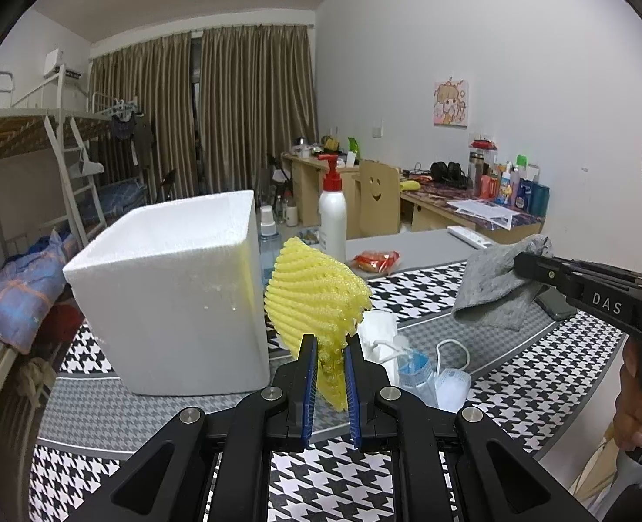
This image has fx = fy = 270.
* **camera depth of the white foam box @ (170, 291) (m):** 0.18
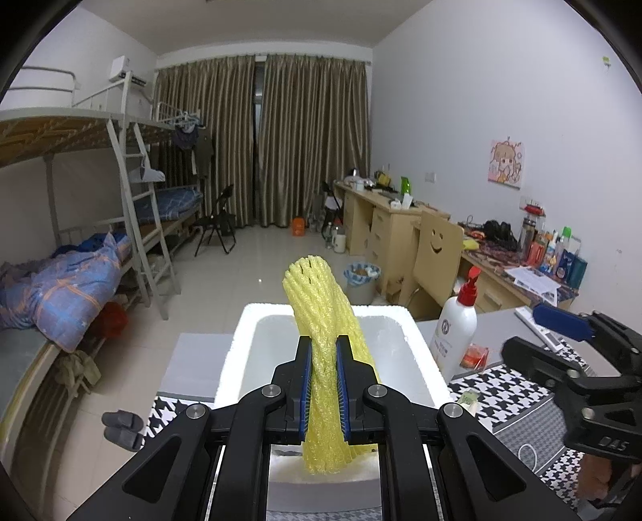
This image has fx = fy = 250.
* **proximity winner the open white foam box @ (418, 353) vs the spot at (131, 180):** open white foam box @ (418, 353)
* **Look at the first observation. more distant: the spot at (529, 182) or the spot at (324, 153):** spot at (324, 153)
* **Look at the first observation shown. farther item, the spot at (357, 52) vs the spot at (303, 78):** spot at (303, 78)
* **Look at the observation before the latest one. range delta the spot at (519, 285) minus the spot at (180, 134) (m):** -2.84
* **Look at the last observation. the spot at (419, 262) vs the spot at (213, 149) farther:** spot at (213, 149)
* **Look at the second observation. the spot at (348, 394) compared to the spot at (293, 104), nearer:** spot at (348, 394)
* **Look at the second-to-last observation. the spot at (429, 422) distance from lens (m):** 0.06
